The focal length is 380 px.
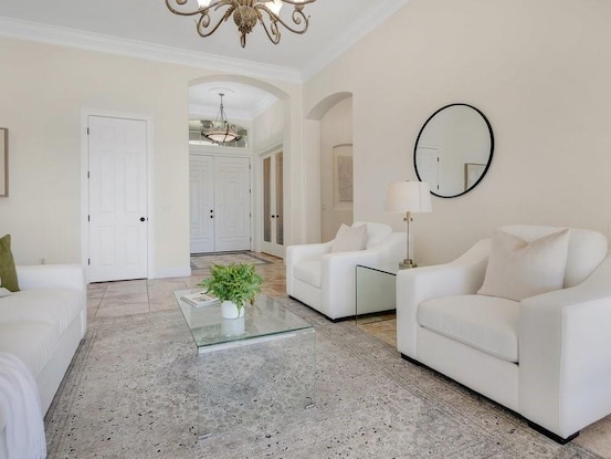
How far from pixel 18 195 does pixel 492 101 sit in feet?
17.5

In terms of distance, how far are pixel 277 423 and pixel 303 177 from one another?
4820mm

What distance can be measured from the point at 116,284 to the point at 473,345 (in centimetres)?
462

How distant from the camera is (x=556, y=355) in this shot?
1513mm

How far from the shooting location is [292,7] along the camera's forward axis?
4.26m

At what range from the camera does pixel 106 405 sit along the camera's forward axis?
78.1 inches

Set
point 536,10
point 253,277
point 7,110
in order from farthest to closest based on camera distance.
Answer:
1. point 7,110
2. point 536,10
3. point 253,277

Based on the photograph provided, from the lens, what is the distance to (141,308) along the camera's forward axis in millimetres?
3910

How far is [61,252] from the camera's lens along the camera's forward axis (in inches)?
197

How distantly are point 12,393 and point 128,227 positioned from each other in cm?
429

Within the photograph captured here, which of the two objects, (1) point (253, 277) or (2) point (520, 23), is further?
(2) point (520, 23)

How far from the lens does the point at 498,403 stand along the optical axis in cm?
180

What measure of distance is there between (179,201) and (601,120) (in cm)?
495

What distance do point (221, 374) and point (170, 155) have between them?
13.1ft

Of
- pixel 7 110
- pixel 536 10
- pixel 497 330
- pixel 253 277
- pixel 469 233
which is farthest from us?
pixel 7 110

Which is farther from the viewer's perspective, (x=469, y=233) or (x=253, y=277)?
(x=469, y=233)

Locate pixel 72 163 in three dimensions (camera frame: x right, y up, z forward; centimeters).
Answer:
(-299, 85, 504)

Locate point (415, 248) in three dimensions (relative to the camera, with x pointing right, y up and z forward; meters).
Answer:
(1.12, -0.19, 3.82)

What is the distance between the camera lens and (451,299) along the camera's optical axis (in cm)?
223

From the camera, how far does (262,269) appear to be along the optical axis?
623 cm

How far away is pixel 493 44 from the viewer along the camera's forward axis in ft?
9.72

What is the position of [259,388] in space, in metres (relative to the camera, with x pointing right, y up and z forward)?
(-0.26, -0.89, 2.14)
